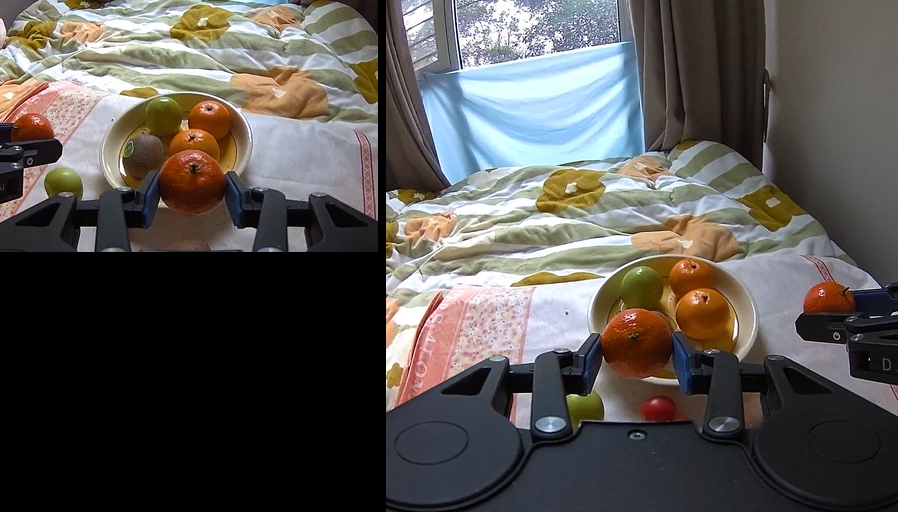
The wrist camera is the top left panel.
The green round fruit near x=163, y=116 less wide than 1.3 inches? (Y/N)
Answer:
N.
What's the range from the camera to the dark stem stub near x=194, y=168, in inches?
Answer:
4.9 inches.
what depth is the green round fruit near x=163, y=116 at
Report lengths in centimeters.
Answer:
36.7 centimeters.
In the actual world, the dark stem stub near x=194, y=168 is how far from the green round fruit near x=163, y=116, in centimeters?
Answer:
24.7 centimeters.
